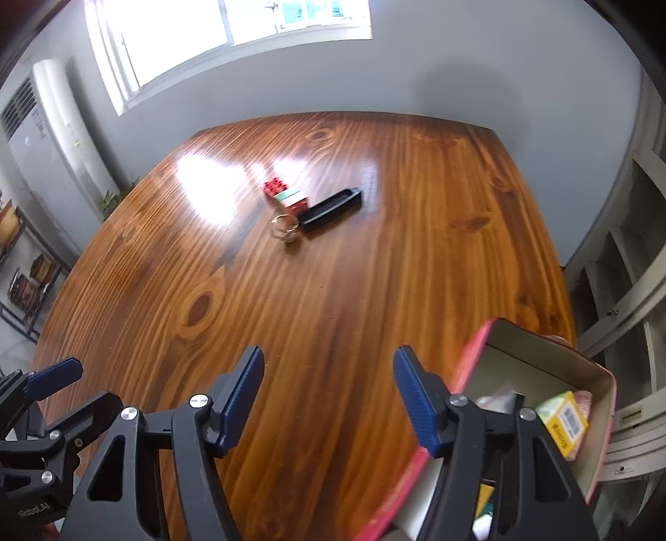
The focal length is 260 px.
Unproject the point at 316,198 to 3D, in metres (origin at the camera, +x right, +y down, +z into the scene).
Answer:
(-0.017, -0.130, 0.369)

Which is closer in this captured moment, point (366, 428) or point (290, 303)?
point (366, 428)

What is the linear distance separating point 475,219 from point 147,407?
48.5cm

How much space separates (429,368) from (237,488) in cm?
21.1

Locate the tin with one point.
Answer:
(600, 420)

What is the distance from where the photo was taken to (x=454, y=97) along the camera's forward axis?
0.510 meters

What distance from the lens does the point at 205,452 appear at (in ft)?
0.180

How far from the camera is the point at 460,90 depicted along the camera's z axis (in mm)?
486

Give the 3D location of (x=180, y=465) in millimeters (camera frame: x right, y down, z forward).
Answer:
(-39, 48, 47)

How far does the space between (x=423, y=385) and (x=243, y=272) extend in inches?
10.45

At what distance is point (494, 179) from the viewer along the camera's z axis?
0.362 metres

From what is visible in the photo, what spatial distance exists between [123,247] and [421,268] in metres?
0.535

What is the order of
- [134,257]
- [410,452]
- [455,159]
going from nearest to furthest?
[410,452], [134,257], [455,159]

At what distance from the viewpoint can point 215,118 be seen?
77.3 centimetres

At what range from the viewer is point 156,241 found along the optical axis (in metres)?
0.378

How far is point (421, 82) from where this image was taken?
0.510 metres

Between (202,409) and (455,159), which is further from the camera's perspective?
(455,159)

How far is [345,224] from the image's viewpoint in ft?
1.078
